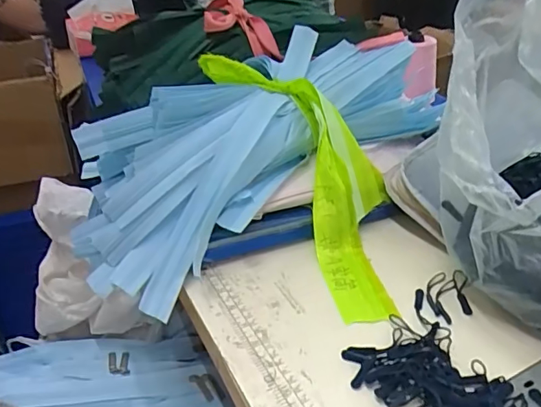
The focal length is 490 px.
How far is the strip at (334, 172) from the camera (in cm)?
55.4
